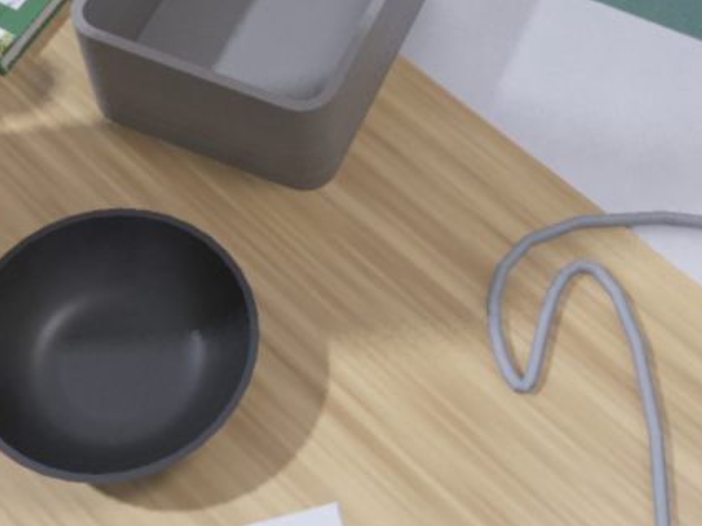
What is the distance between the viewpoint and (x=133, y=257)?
0.454m

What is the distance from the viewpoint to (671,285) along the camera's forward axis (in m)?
0.465

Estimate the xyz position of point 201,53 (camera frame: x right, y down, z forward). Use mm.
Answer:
(-61, -85, 509)

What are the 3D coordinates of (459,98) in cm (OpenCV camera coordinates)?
(4.4, -6.7, 50.4)

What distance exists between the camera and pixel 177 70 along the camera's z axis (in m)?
0.443

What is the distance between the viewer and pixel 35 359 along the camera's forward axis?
44.4 centimetres

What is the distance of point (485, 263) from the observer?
46.9cm

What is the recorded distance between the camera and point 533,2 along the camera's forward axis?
527 mm

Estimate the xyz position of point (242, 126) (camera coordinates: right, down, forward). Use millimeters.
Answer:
(-40, -50, 458)

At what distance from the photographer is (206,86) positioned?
0.444 meters

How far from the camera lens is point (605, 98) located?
505mm

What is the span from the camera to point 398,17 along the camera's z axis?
48.9cm
